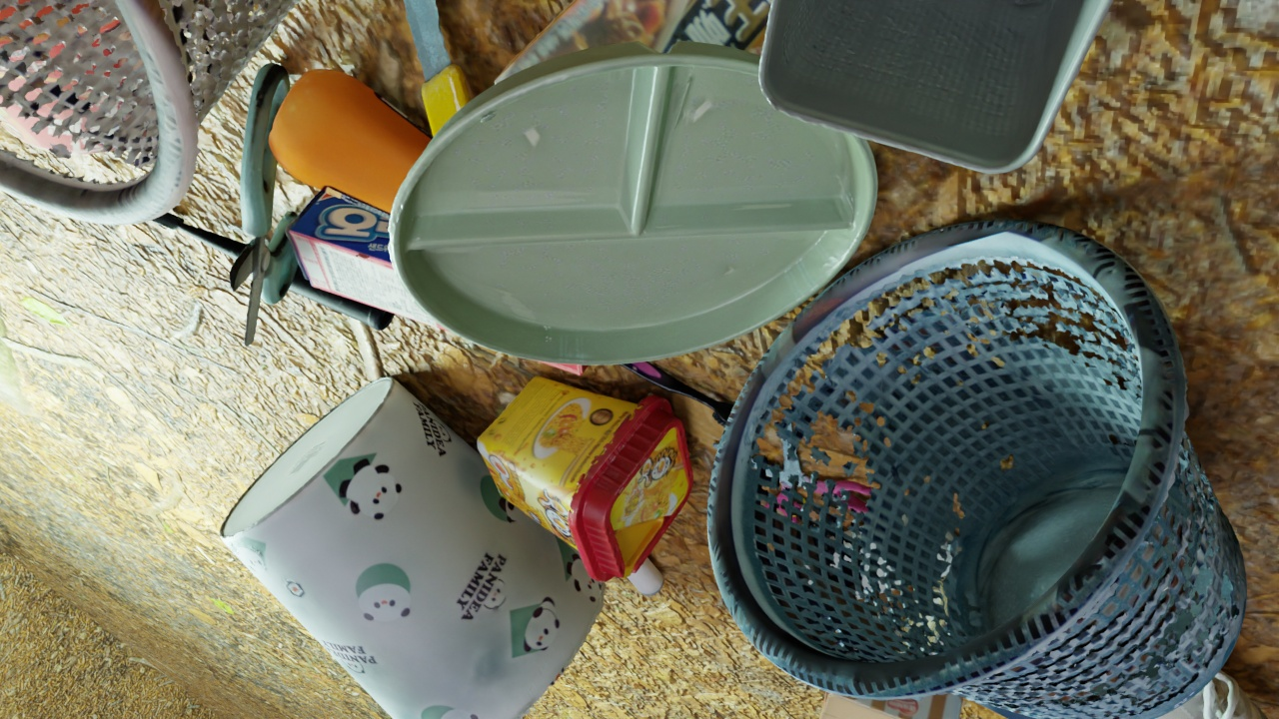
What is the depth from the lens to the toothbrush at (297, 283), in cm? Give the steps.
Opposite edges: (162, 216), (388, 325)
True size across the line of sight ≈ 19.2 cm
Size in pixels = √((388 - 162)² + (325 - 216)²) = 251 px
Focal length ≈ 920 px
Distance from the camera = focal length · true size / size in pixels = 920 · 19.2 / 251 = 70.4 cm
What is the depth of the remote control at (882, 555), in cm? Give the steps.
Opposite edges: (800, 549), (964, 549)
True size across the line of sight ≈ 12.1 cm
Size in pixels = 964 - 800 = 164 px
Distance from the camera = focal length · true size / size in pixels = 920 · 12.1 / 164 = 67.9 cm
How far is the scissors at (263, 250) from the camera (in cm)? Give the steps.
Opposite edges: (254, 81), (254, 336)
True size across the line of sight ≈ 16.3 cm
Size in pixels = 336 - 81 = 255 px
Distance from the camera = focal length · true size / size in pixels = 920 · 16.3 / 255 = 58.8 cm
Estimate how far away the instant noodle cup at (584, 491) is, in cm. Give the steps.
Opposite edges: (519, 392), (669, 527)
True size across the line of sight ≈ 14.6 cm
Size in pixels = √((669 - 519)² + (527 - 392)²) = 202 px
Distance from the camera = focal length · true size / size in pixels = 920 · 14.6 / 202 = 66.5 cm
